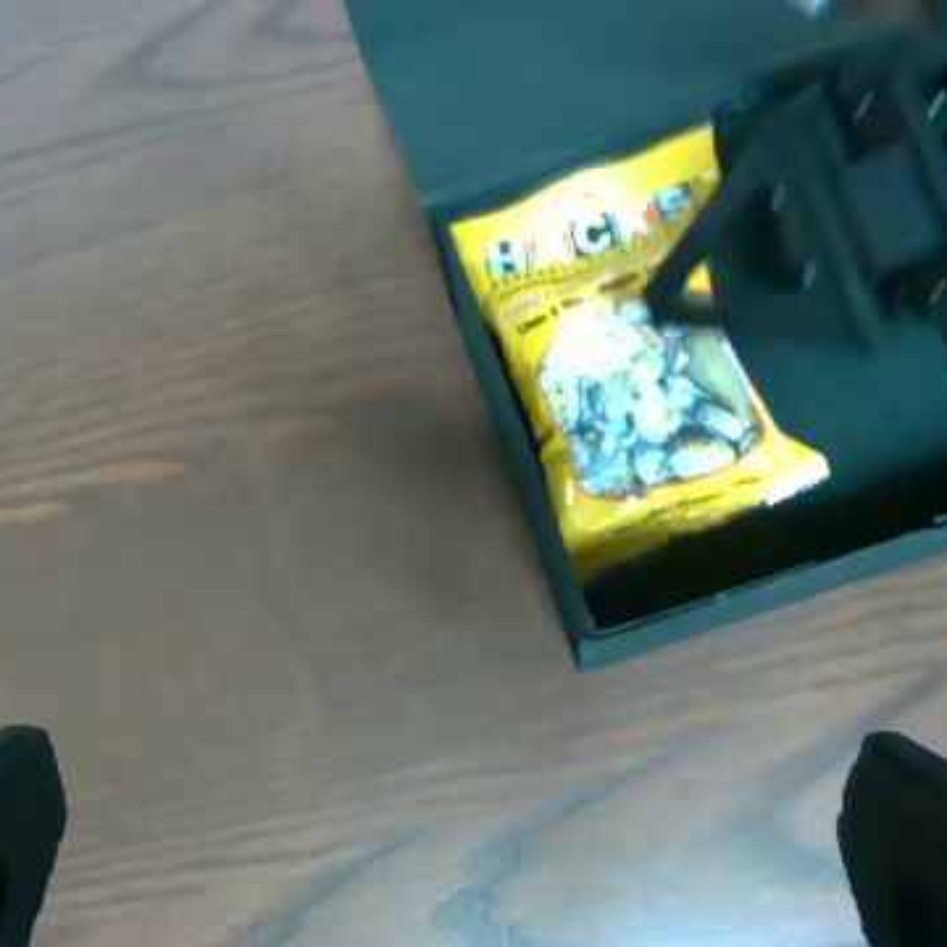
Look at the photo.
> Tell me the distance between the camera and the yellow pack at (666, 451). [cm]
The camera is 33.9cm from the yellow pack at (666, 451).
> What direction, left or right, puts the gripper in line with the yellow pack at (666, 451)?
Right, that's it.
